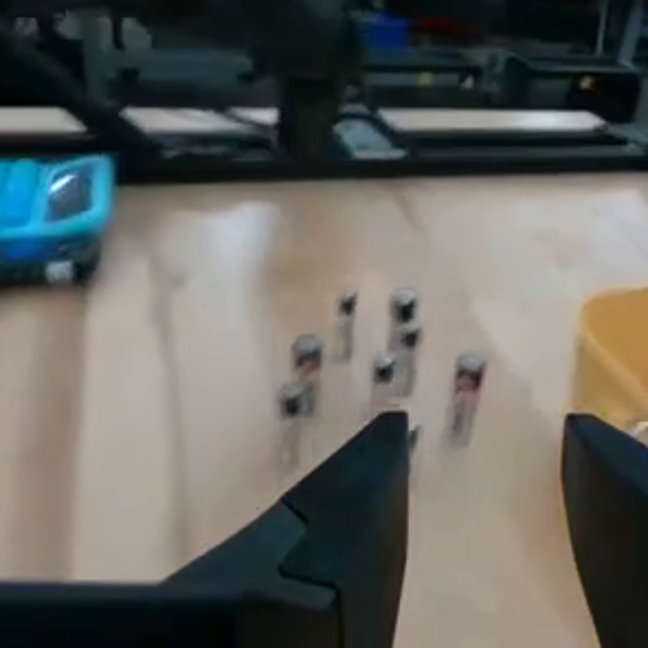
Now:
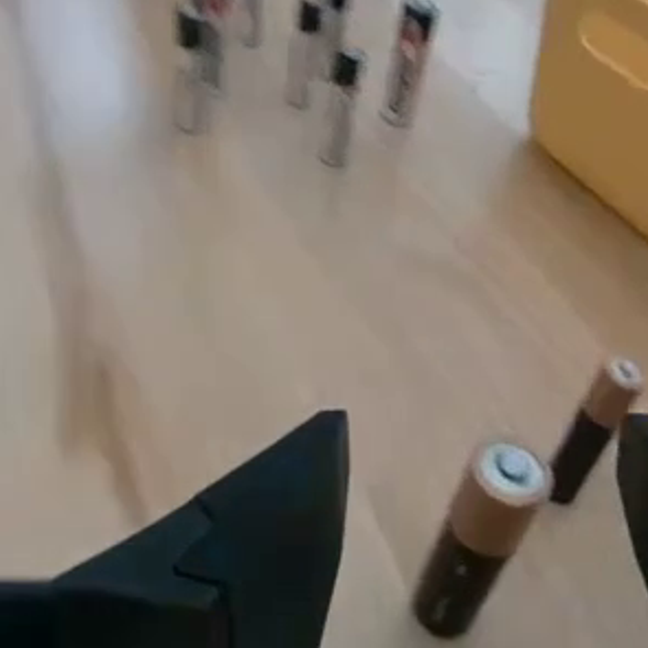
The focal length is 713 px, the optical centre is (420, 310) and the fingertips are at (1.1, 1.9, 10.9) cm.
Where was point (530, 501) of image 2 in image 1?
out of view
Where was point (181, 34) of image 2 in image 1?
[285, 407]
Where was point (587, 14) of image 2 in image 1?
[603, 391]
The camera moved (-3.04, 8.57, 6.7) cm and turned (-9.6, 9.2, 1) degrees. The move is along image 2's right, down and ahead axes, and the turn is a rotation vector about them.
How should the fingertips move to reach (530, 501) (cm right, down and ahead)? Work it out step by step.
Match in image 1: out of view, so can't triangulate
Depth ~ 11.2 cm
Right of the camera = (x - centre x) * depth / focal length = (530 - 420) * 11.2 / 713 = 1.7 cm
Down from the camera = (y - centre y) * depth / focal length = (501 - 310) * 11.2 / 713 = 3.0 cm
From the fingertips = (right, down, depth) - fingertips = (1.7, 3.0, 11.2) - (1.1, 1.9, 10.9) = (0.6, 1.1, 0.3) cm
Between the fingers? maybe
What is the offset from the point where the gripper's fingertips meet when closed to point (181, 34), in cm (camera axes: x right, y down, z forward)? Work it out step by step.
Match in image 1: (285, 407)
Lens distortion: small
Corrected for the turn = (285, 407) rotated by (9.6, -9.2, -1) degrees = (164, 292)
Parallax in y = 292 - 34 = 258 px
Pixels from centre = 292 - 310 = -18 px
Depth = (focal length * move down - pixels from centre * move ahead) / parallax = (713 * 8.57 - (-18) * 6.7) / 258 = (6110.41 - (-120.6)) / 258 = 6231.01 / 258 = 24.2 cm
Right of the camera = (x - centre x) * depth / focal length = (181 - 420) * 24.2 / 713 = -8.1 cm
Down from the camera = (y - centre y) * depth / focal length = (34 - 310) * 24.2 / 713 = -9.4 cm
From the fingertips = (right, down, depth) - fingertips = (-8.1, -9.4, 24.2) - (1.1, 1.9, 10.9) = (-9.2, -11.3, 13.3) cm
Between the fingers? no
